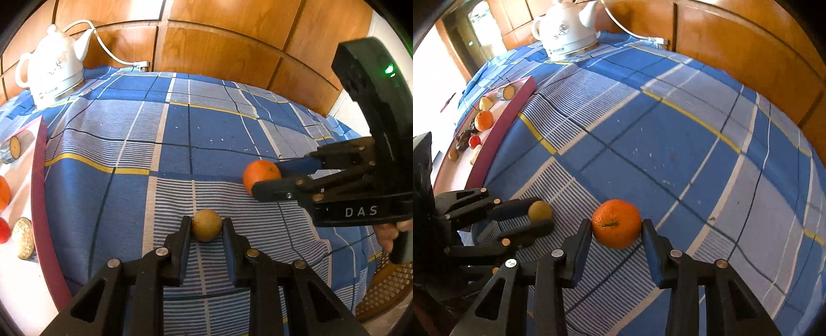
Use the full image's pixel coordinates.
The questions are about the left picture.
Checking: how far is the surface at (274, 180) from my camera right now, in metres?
That's 0.122 metres.
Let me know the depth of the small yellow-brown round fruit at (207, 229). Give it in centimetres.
Close to 10.9 centimetres.
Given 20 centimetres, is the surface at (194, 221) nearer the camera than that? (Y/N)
Y
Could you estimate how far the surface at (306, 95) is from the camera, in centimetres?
Looks like 48.1 centimetres.
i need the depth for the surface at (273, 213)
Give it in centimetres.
15.2 centimetres or so.
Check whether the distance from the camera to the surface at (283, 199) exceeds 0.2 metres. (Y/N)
N
